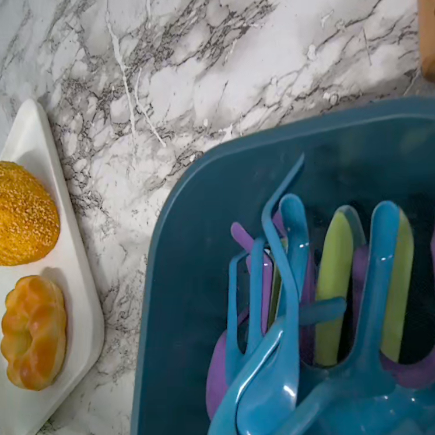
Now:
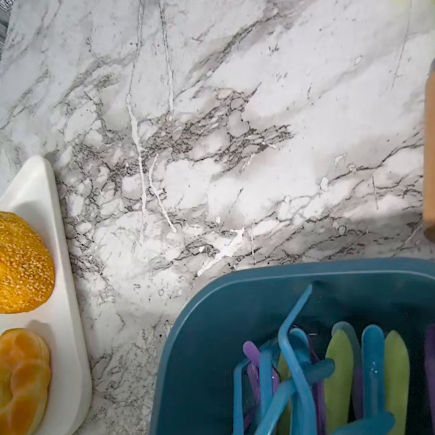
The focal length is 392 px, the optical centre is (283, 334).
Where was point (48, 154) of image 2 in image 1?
[39, 98]
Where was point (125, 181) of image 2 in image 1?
[112, 105]
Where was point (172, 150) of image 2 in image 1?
[155, 59]
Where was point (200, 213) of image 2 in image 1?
[188, 119]
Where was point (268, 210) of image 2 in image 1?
[255, 98]
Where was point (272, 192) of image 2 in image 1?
[258, 77]
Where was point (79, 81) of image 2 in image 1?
[59, 13]
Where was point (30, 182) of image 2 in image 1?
[26, 130]
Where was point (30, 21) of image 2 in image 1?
out of view
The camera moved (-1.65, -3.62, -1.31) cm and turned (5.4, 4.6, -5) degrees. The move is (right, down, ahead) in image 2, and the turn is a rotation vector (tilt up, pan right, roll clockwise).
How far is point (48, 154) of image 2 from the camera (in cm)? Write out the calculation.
Match in image 1: (39, 98)
Lens distortion: small, but non-square pixels can throw off triangulation
Depth by eye ≈ 45.8 cm
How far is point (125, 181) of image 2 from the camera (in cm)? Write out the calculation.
Match in image 1: (112, 105)
Lens distortion: small, but non-square pixels can throw off triangulation
Depth by eye ≈ 36.5 cm
